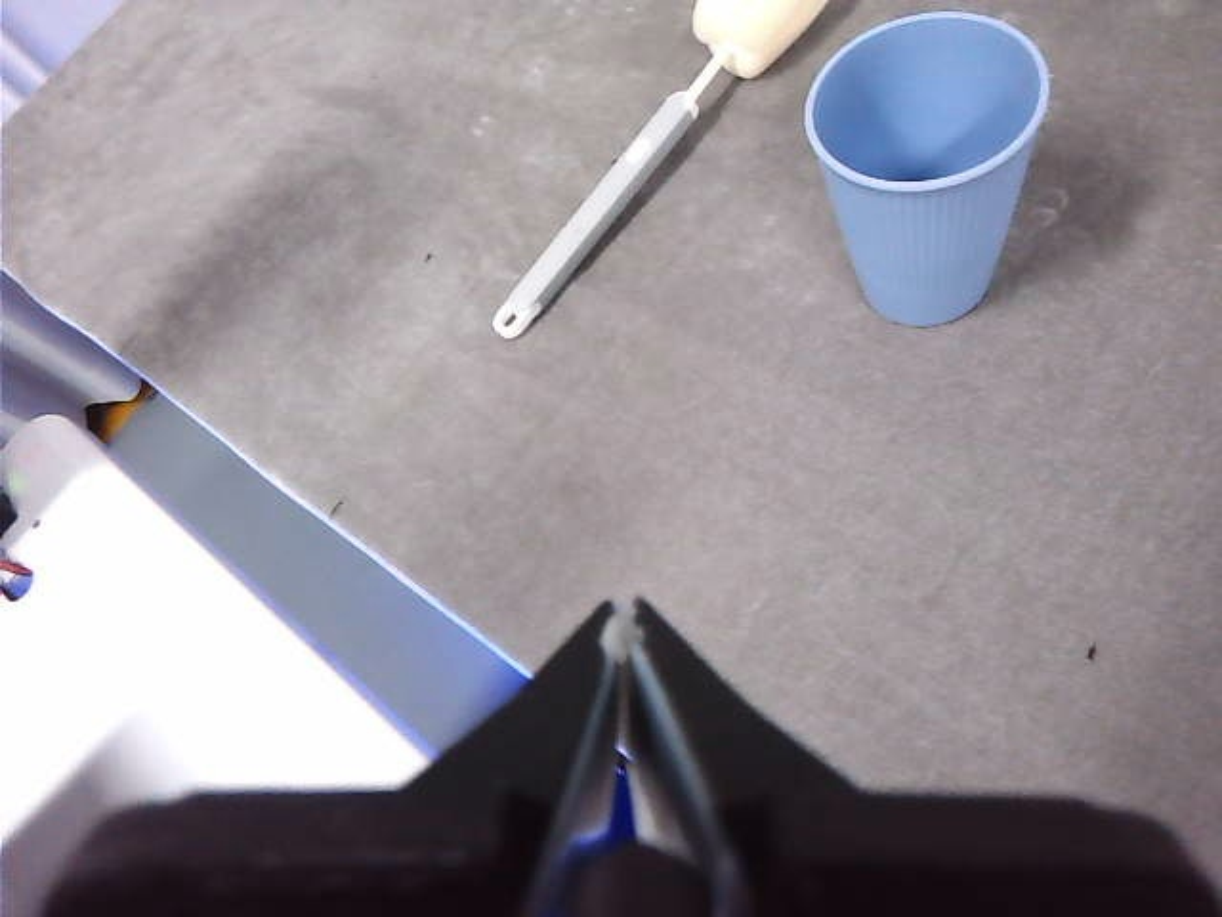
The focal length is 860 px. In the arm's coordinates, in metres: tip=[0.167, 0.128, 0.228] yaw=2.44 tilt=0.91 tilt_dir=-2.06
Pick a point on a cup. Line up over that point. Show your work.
Cup: pixel (927, 109)
Spot straight below the gripper: (777, 811)
Offset right in the image ~ 0.090 m
Offset up in the image ~ 0.255 m
Image right, in the arm's axes = (cos(yaw), sin(yaw)) = (cos(2.44), sin(2.44)) = (-0.764, 0.645)
Image up, in the arm's axes = (-sin(yaw), cos(yaw)) = (-0.645, -0.764)
Move = offset right * image right + offset up * image up = 0.090 * (-0.764, 0.645) + 0.255 * (-0.645, -0.764) = (-0.233, -0.137) m
Goal = tip + move = (0.167, 0.128) + (-0.233, -0.137) = (-0.066, -0.009) m
Distance to move = sqrt((-0.233)**2 + (-0.137)**2) = 0.270 m
Lined up already (within 0.02 m)? 0.270 >= 0.02, so no
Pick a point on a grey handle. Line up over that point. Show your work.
Grey handle: pixel (673, 119)
Spot straight below the gripper: (777, 811)
Offset right in the image ~ -0.025 m
Offset up in the image ~ 0.341 m
Image right, in the arm's axes = (cos(yaw), sin(yaw)) = (cos(2.44), sin(2.44)) = (-0.764, 0.645)
Image up, in the arm's axes = (-sin(yaw), cos(yaw)) = (-0.645, -0.764)
Move = offset right * image right + offset up * image up = -0.025 * (-0.764, 0.645) + 0.341 * (-0.645, -0.764) = (-0.201, -0.277) m
Goal = tip + move = (0.167, 0.128) + (-0.201, -0.277) = (-0.034, -0.149) m
Distance to move = sqrt((-0.201)**2 + (-0.277)**2) = 0.342 m
Lined up already (within 0.02 m)? 0.342 >= 0.02, so no
